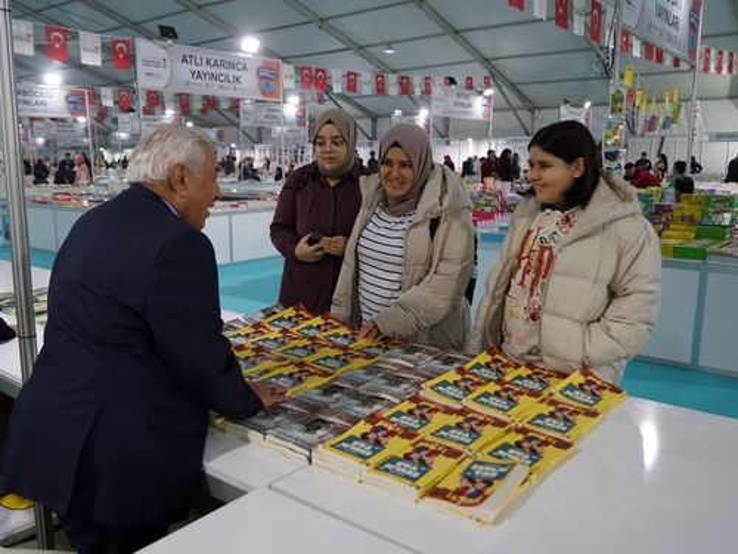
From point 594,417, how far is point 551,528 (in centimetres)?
49

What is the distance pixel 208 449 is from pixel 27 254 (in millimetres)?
837

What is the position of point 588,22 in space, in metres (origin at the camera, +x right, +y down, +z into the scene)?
(3.39, -3.93, 9.87)

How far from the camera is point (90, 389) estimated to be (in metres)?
1.33

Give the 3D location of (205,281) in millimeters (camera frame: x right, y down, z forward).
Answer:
(-347, 10, 1337)

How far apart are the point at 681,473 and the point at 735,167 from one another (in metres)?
12.5

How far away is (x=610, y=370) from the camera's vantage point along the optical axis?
1.98 metres

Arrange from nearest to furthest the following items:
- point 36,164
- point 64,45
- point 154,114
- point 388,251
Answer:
point 388,251 → point 64,45 → point 36,164 → point 154,114

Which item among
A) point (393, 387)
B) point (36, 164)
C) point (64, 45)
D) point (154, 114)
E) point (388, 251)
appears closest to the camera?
point (393, 387)

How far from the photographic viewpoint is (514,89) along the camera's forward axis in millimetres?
20963

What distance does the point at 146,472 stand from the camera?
1.35m

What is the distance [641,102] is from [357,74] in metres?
5.62

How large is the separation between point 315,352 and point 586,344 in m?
0.85

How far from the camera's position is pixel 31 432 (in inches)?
54.3

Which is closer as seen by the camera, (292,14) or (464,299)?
(464,299)

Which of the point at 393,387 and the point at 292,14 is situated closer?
the point at 393,387

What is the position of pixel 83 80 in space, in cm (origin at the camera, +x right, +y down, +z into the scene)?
(-1125, -773, 2465)

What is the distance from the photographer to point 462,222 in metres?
2.32

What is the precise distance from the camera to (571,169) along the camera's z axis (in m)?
1.96

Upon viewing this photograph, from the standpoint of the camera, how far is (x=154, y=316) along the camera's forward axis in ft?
4.20

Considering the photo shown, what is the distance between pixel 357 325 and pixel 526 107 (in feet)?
70.2

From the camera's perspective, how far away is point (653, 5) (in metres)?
4.28

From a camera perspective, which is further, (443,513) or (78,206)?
(78,206)
